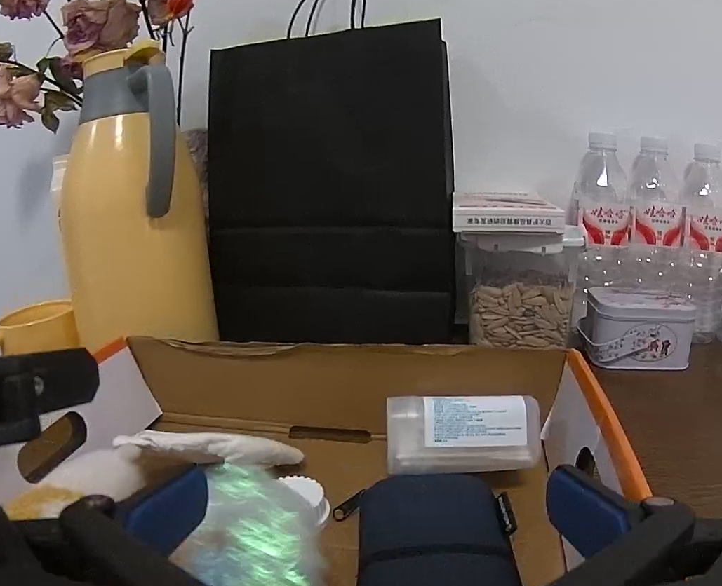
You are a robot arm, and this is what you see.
**Question:** whether the navy pouch at (437, 540) is farther from the viewer than the white cloth at (209, 445)
**Answer:** No.

**Question:** how far away is the seed jar at (521, 294) from the camera in this shot
Reply in plain English.
**Answer:** Roughly 18.5 inches from the viewpoint.

**Question:** need distance the open cardboard box at (349, 382) to the navy pouch at (437, 540)
Reply in plain English.
**Answer:** approx 6.1 inches

**Question:** What's the camera depth reading for the open cardboard box at (349, 382)? Reply in plain English.
**Answer:** Roughly 13.7 inches.

**Question:** Along the viewing direction, how far away is the tin at (637, 326)? Reply in plain English.
**Answer:** Close to 17.3 inches.

